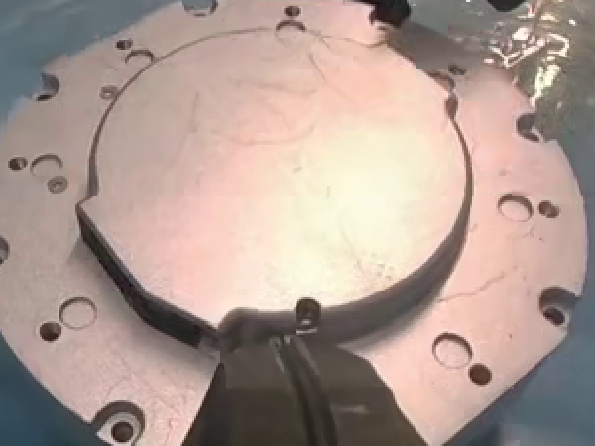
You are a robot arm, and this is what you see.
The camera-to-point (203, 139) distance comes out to 12.4 centimeters.
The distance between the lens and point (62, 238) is 11.5 centimeters.
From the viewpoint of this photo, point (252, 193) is 11.8 centimeters away.
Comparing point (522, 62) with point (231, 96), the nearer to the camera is point (231, 96).
